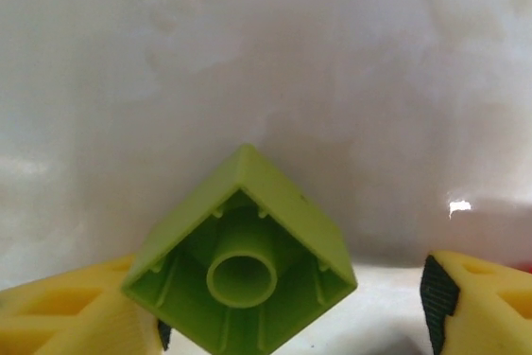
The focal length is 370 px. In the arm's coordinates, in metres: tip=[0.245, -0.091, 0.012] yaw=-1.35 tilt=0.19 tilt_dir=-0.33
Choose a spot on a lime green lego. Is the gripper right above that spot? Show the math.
Lime green lego: at (248, 226)
Going straight down, the gripper lands at: (299, 266)
Error right in the image ≈ -0.012 m
Error up in the image ≈ 0.018 m
Image right, in the arm's axes = (cos(yaw), sin(yaw)) = (cos(-1.35), sin(-1.35)) = (0.219, -0.976)
Image up, in the arm's axes = (-sin(yaw), cos(yaw)) = (0.976, 0.219)
Move = error right × image right + error up × image up = -0.012 × (0.219, -0.976) + 0.018 × (0.976, 0.219) = (0.015, 0.016) m
New position = tip + move = (0.245, -0.091) + (0.015, 0.016) = (0.260, -0.075) m
Distance to move = √(0.015² + 0.016²) = 0.022 m
Lined up (within 0.02 m)? 0.022 ≥ 0.02, so no
